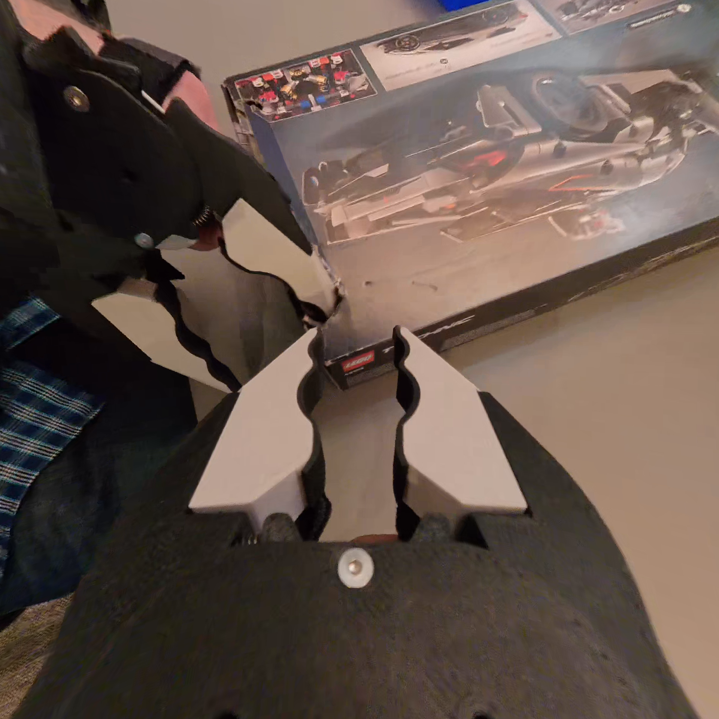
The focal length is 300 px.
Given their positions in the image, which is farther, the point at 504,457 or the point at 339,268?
the point at 339,268

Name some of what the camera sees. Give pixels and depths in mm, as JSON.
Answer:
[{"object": "lego box", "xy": [506, 175], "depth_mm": 198}, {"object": "beige table", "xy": [583, 428], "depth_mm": 209}]

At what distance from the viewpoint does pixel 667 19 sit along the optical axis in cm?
24.0

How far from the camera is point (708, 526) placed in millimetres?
186

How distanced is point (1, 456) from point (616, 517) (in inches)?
17.02

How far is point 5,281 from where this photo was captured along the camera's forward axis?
0.073 m

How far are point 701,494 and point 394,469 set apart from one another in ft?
0.794

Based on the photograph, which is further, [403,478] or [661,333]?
[661,333]

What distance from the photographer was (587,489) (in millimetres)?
196

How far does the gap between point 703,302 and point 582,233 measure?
0.149m

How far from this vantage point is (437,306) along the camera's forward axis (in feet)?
0.552

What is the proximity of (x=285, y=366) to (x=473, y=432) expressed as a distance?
2.47 inches

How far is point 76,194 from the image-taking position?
10.4 cm

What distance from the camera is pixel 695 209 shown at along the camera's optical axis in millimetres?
180

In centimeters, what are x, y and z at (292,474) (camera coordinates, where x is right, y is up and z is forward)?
(-1.5, -2.6, 6.8)

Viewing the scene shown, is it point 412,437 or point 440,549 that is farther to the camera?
point 412,437

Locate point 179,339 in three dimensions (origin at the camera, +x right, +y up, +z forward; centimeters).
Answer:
(-9.5, 1.1, 15.9)

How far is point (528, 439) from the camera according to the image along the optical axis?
0.078 m
